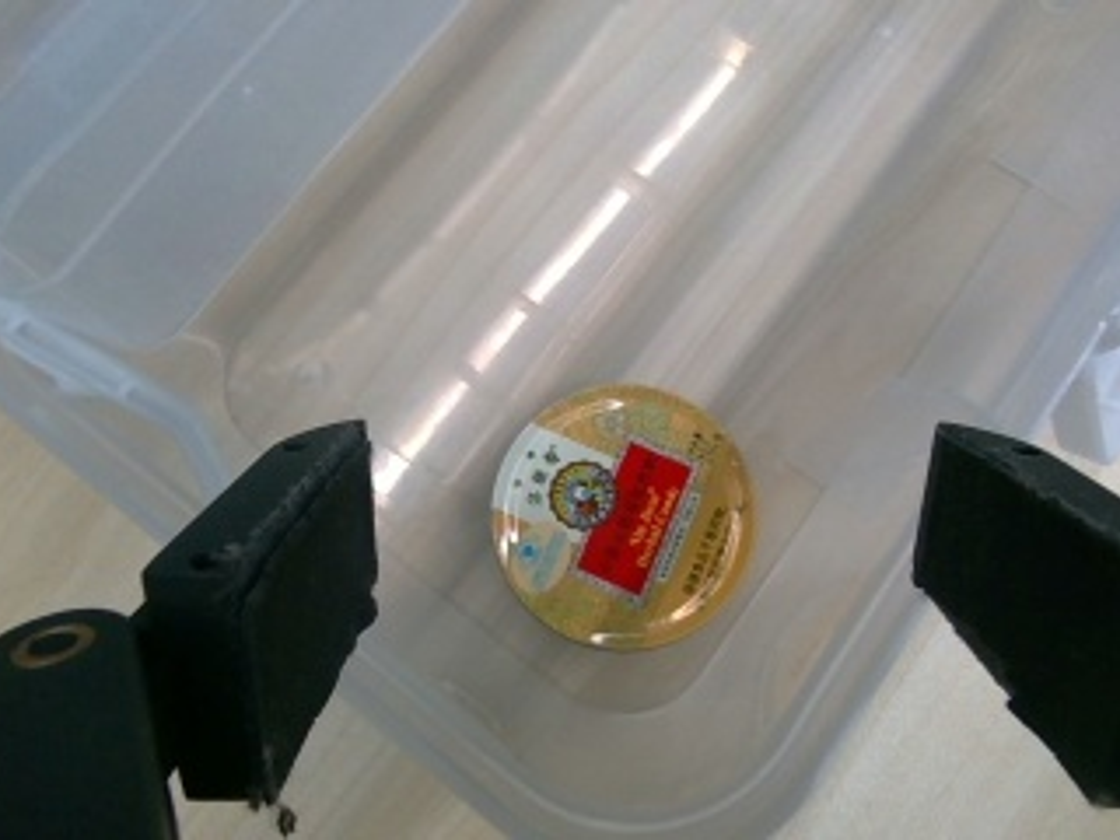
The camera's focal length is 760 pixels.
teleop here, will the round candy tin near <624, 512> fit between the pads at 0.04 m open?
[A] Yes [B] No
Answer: B
